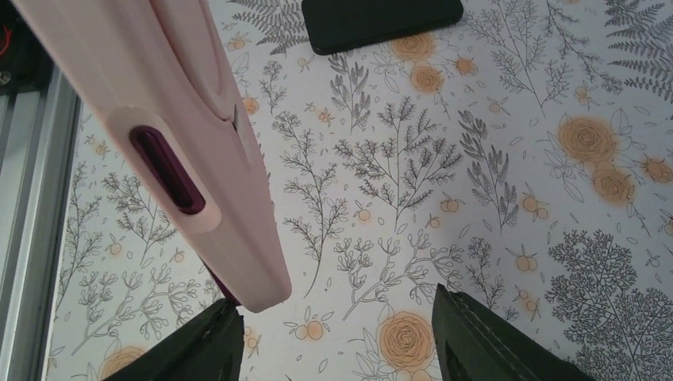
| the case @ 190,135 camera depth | 6 centimetres |
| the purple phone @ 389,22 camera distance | 32 centimetres |
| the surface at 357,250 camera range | 26 centimetres |
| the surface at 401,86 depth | 31 centimetres |
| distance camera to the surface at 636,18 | 31 centimetres |
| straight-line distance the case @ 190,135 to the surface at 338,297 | 21 centimetres |
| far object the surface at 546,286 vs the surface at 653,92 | The surface at 653,92 |
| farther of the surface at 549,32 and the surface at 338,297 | The surface at 549,32 |
